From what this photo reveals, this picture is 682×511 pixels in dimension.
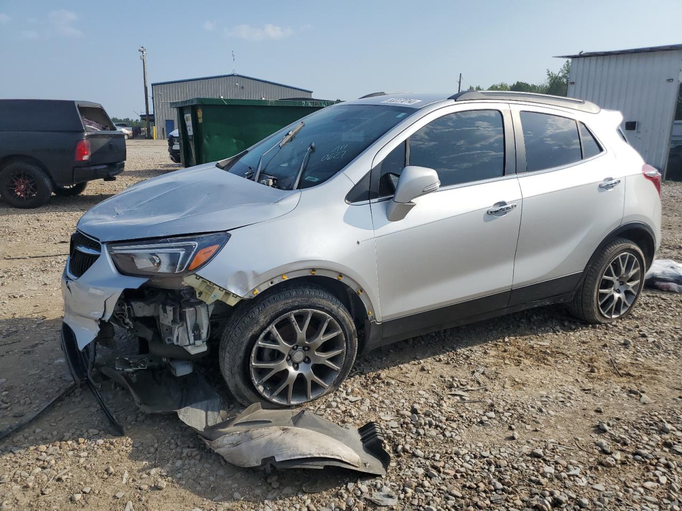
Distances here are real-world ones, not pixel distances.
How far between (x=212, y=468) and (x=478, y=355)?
2204 millimetres

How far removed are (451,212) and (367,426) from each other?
1462mm

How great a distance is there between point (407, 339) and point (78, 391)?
240cm

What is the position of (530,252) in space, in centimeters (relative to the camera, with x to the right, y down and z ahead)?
(138, -3, 399)

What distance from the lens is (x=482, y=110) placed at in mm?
3932

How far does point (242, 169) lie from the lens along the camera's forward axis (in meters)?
4.09

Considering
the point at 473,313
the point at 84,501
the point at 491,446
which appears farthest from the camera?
the point at 473,313

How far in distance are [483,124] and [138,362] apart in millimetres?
2793

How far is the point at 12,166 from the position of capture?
9781 mm

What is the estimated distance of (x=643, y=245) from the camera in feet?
15.6

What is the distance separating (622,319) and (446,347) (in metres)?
1.78

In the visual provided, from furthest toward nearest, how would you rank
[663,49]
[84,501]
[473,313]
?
[663,49], [473,313], [84,501]

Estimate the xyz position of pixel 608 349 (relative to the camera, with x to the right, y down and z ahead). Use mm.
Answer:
(2108, 745, 4316)

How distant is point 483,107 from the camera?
3936 mm

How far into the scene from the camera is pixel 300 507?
256 centimetres

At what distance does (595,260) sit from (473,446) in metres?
2.15

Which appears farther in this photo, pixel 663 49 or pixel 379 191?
pixel 663 49

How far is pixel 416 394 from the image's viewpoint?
3.60 meters

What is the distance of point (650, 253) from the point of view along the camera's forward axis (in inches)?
188

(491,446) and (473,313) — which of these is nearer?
(491,446)

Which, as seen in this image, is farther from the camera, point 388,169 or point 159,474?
point 388,169

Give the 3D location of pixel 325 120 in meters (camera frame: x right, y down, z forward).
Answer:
(-0.12, -1.06, 4.27)

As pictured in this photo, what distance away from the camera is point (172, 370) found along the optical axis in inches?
126
